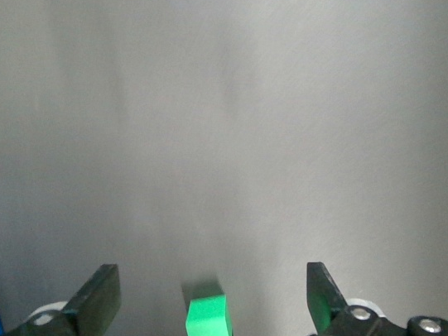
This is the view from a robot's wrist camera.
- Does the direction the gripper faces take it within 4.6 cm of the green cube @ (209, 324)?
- No.
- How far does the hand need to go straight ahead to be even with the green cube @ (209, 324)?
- Looks like 91 mm.
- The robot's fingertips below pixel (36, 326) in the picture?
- No.
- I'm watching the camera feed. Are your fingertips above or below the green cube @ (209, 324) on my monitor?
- The fingertips appear above the green cube @ (209, 324) in the image.
